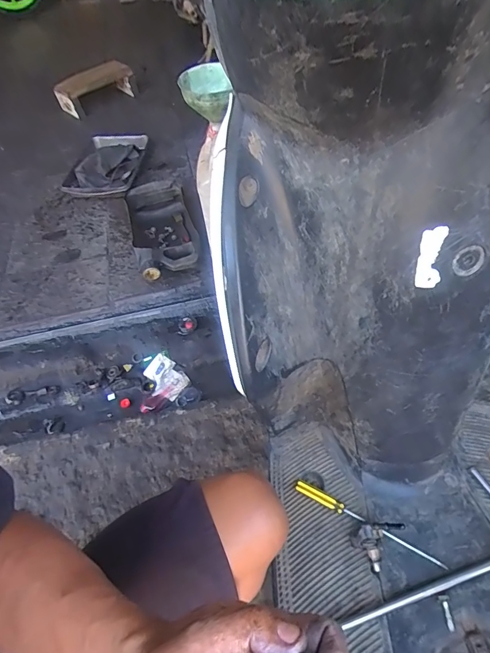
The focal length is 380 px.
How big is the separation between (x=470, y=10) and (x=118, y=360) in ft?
3.06

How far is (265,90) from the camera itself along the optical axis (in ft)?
0.81

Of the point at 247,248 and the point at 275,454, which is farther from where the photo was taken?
the point at 275,454

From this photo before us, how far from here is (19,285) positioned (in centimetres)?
108.2

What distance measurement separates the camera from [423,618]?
0.41 metres

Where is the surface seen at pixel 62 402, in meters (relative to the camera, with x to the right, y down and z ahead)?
(-0.443, 0.185, 0.932)

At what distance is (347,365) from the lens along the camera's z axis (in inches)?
16.50

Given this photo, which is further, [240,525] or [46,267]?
[46,267]

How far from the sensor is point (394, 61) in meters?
0.20

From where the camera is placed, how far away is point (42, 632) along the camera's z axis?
0.28 metres

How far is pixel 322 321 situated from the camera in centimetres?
40.2

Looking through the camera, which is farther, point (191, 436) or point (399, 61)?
point (191, 436)

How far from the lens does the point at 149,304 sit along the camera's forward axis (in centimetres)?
103.7

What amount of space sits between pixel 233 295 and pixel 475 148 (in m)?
0.20

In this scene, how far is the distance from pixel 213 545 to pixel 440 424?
28.5 centimetres

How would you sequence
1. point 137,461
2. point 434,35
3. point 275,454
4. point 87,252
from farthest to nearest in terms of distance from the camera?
point 87,252 > point 137,461 > point 275,454 > point 434,35

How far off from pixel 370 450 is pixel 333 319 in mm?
199

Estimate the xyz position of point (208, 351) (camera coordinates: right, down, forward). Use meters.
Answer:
(-0.091, 0.062, 0.953)

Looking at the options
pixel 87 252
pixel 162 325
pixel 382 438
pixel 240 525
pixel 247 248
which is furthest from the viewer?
pixel 87 252

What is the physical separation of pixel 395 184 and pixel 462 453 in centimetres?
41.7

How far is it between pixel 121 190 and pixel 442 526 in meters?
1.30

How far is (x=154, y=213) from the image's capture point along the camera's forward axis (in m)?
1.23

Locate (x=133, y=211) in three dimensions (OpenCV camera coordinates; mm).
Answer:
(-349, -362, 1204)
